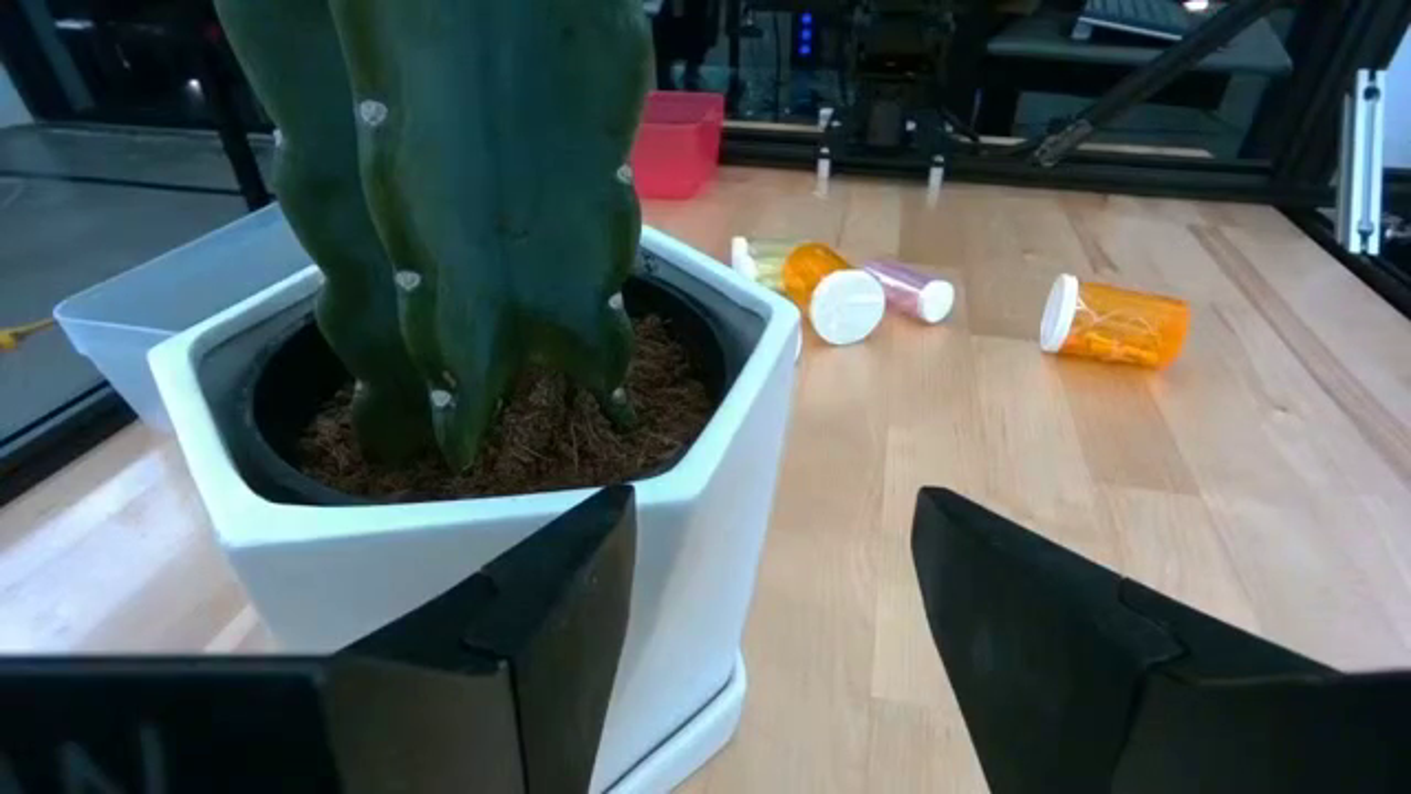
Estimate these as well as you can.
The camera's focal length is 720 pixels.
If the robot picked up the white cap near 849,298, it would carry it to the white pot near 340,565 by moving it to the left in the frame.
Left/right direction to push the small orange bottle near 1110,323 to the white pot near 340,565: left.
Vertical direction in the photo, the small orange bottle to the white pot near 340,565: down.
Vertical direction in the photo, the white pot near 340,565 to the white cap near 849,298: up.
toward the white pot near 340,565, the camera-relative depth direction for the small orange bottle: closer
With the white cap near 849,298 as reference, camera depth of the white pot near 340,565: closer.
